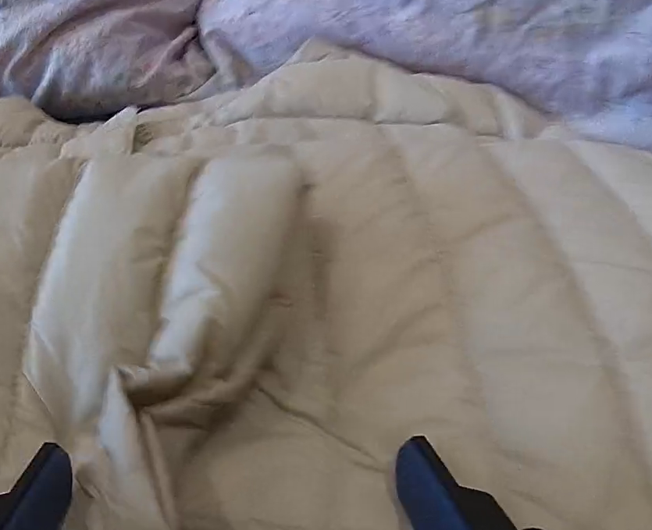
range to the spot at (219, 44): 0.284 meters
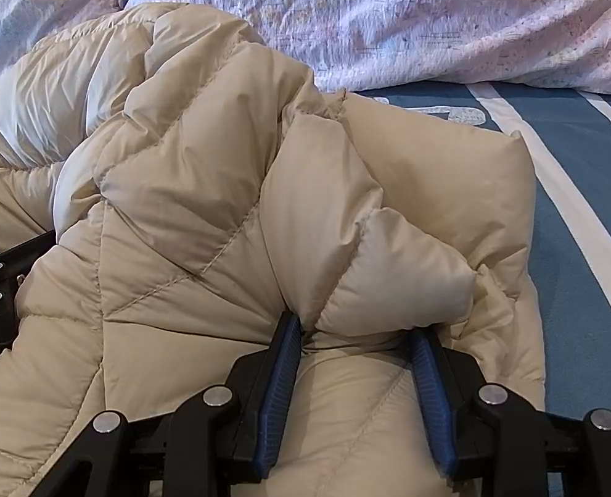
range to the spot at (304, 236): 0.100 meters
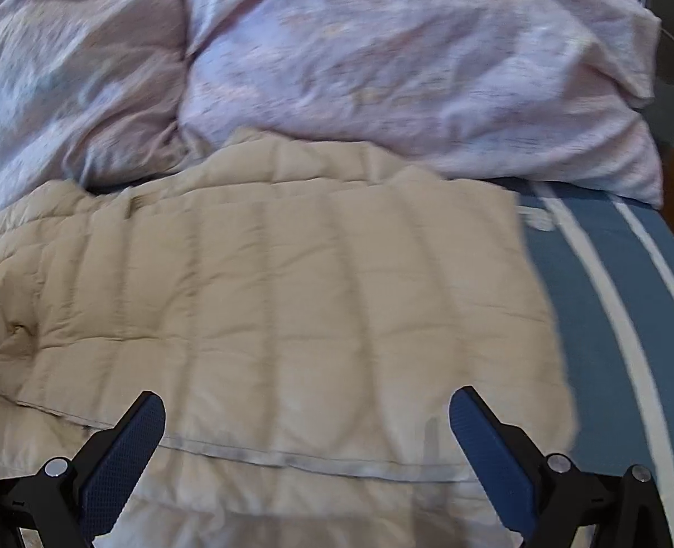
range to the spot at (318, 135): 0.281 meters
